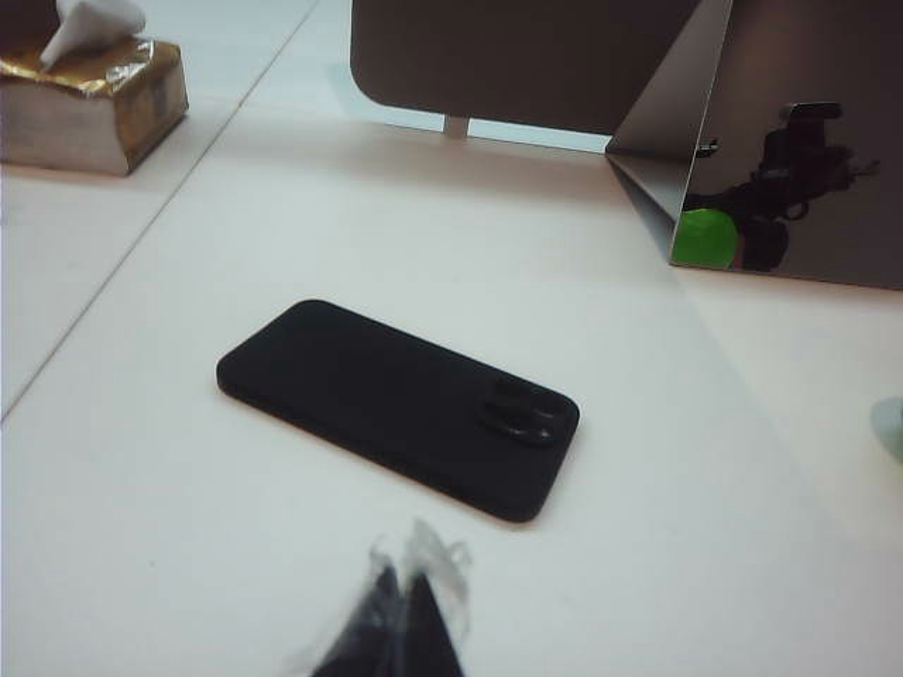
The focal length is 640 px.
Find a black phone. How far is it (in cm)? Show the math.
Position in the image: (462, 426)
Endpoints: (251, 336), (557, 467)
Size in the image = √((557 − 251)² + (467 − 336)²) = 333 px
Physical size ≈ 16.1 cm
Distance = focal length × physical size / size in the image = 640 × 16.1 / 333 = 30.9 cm
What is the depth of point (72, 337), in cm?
31.4
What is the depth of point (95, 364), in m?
0.301
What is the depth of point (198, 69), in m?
0.667
